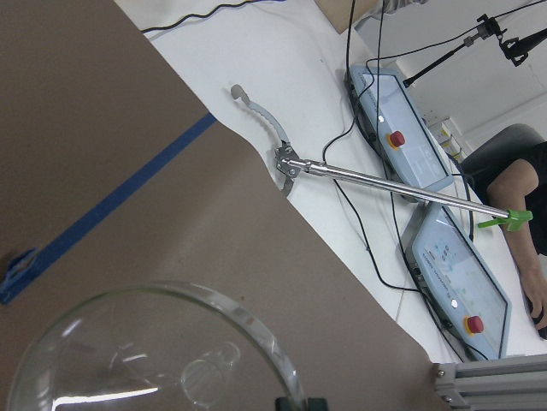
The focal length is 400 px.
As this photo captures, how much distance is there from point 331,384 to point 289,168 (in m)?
0.306

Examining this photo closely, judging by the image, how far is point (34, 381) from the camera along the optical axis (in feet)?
0.679

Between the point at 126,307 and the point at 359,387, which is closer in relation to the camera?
the point at 126,307

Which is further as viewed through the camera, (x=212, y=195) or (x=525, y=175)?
(x=525, y=175)

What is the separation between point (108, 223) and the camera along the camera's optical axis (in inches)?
10.47

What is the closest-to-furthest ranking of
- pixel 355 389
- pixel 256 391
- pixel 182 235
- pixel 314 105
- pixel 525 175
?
pixel 256 391, pixel 182 235, pixel 355 389, pixel 314 105, pixel 525 175

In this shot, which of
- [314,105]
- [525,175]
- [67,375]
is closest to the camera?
[67,375]

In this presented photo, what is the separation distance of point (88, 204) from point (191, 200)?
7.8 cm

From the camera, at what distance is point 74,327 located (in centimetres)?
22.8

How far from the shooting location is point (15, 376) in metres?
0.204

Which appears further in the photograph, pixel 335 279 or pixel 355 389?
pixel 335 279

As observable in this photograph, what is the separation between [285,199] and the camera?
1.278 ft

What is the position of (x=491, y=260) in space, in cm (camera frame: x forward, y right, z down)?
(97.4, 53.7, 13.2)

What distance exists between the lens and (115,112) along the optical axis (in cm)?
30.2

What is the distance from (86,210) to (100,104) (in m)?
0.086

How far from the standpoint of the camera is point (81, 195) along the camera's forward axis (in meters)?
0.261

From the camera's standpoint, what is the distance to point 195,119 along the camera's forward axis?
35.2 centimetres

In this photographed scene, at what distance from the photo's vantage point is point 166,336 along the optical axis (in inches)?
9.90

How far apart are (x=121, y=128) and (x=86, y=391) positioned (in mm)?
181

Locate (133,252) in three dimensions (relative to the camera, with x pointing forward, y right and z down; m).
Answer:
(0.271, -0.095, 0.031)

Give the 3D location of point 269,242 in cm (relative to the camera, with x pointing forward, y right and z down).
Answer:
(35.6, -0.3, 3.2)

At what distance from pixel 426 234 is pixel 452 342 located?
0.634 ft
